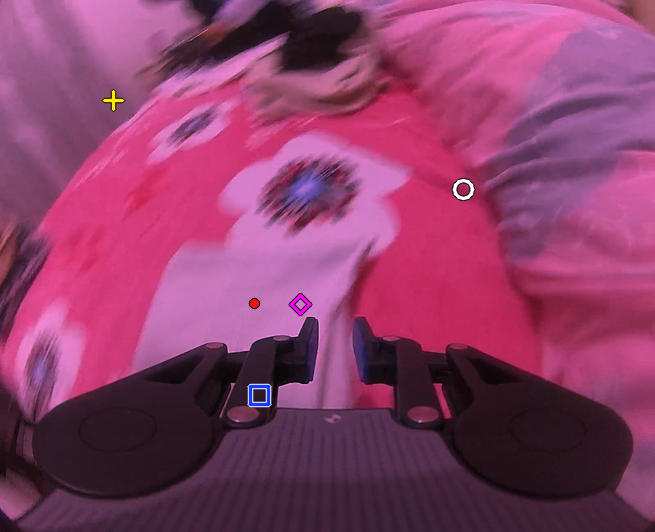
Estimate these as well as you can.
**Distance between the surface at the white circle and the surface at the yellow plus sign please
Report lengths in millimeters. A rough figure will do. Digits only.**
2002

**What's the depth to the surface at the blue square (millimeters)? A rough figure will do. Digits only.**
65

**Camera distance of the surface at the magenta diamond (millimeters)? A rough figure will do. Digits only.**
272

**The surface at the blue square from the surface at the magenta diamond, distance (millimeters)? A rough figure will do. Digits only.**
207

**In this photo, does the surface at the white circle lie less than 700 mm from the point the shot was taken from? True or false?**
True.

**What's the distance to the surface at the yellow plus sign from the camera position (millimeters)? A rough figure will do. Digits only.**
1279

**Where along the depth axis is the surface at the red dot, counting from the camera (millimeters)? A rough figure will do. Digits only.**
285

